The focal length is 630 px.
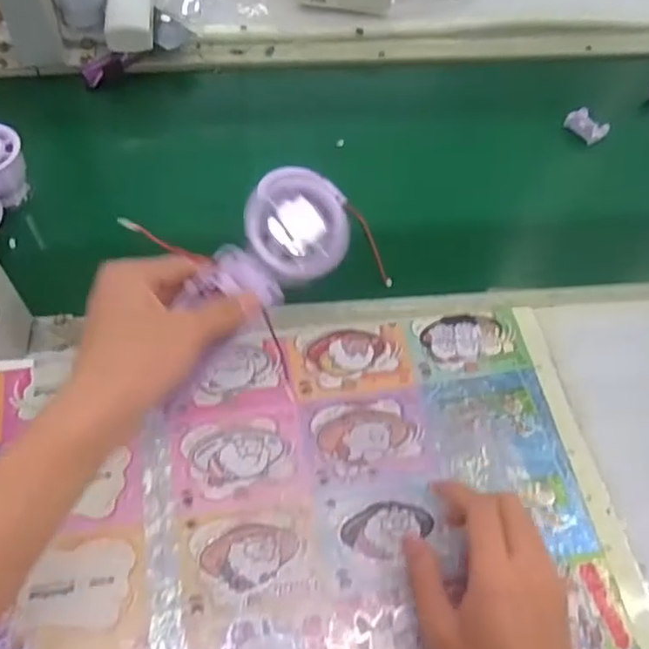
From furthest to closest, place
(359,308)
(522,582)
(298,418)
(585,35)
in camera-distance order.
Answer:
(585,35) → (359,308) → (298,418) → (522,582)

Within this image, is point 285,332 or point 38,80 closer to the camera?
point 285,332

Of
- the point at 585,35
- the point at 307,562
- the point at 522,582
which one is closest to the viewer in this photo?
the point at 522,582

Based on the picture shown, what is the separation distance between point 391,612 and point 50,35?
0.59 metres

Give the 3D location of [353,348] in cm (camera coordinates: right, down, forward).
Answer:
(2.1, 1.8, 48.0)

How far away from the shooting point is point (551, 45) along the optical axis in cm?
71.8

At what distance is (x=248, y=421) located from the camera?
17.53 inches

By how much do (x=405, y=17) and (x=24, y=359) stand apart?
21.07 inches

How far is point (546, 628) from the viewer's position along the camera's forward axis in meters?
0.36

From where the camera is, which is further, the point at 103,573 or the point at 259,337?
the point at 259,337

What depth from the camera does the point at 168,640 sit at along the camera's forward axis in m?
0.37

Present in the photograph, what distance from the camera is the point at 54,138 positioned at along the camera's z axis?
65.1cm

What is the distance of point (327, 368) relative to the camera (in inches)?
18.48

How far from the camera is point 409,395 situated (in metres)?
0.47

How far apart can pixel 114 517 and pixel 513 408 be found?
0.949ft

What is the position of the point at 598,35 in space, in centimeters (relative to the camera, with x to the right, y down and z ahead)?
(31.0, -32.9, 72.6)

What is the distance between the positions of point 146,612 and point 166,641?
2.1cm

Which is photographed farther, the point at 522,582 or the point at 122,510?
the point at 122,510

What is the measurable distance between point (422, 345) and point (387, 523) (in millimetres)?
138

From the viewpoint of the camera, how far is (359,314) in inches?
19.93

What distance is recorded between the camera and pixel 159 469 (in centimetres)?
42.1

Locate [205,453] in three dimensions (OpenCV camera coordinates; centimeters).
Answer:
(-8.2, 8.9, 43.0)

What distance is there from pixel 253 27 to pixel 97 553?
21.53 inches
